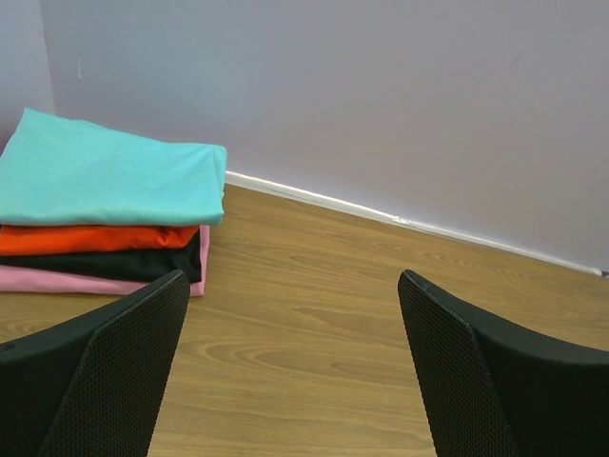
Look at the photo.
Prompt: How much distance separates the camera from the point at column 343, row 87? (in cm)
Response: Roughly 57.4 cm from the viewpoint.

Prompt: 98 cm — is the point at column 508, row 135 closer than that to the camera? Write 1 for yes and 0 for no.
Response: 1

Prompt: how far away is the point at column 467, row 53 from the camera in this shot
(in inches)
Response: Its depth is about 21.2 in.

